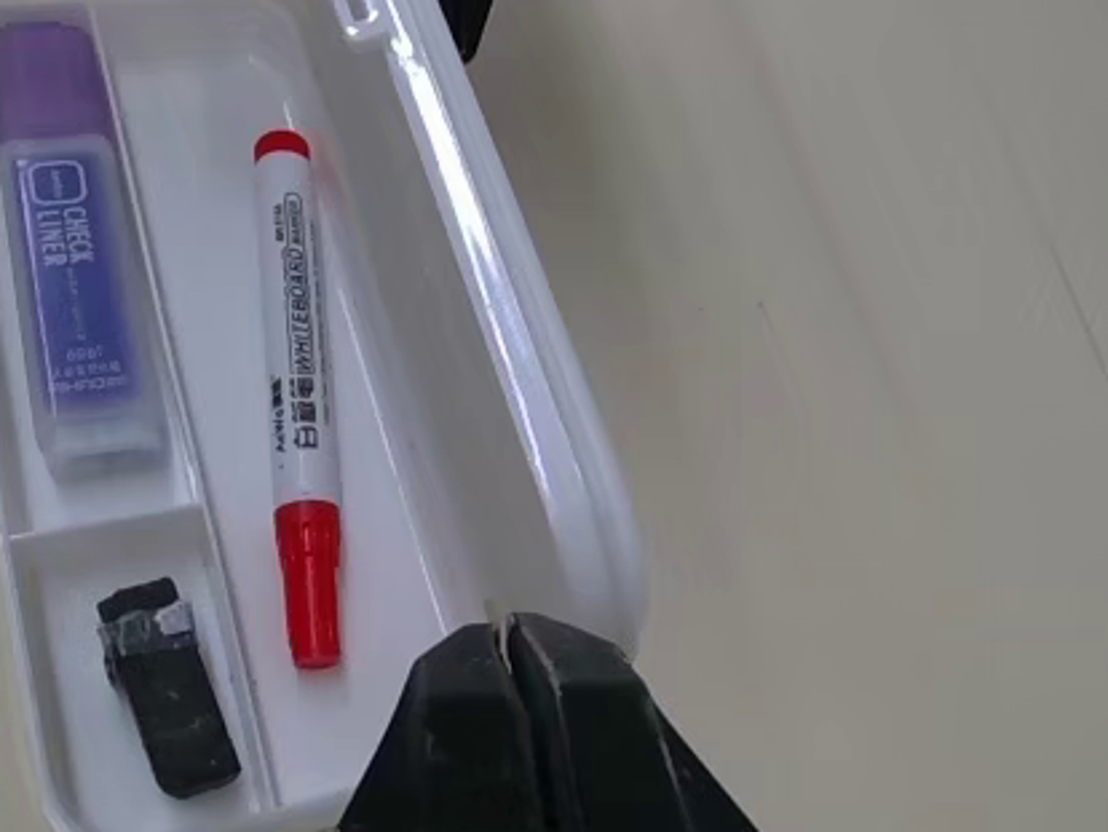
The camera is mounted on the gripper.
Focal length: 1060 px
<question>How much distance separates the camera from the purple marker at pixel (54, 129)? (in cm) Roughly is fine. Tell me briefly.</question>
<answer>Maybe 23 cm.</answer>
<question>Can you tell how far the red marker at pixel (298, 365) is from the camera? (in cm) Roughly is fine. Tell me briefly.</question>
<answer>Close to 23 cm.</answer>
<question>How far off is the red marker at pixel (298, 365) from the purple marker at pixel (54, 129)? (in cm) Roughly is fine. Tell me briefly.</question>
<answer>My estimate is 8 cm.</answer>
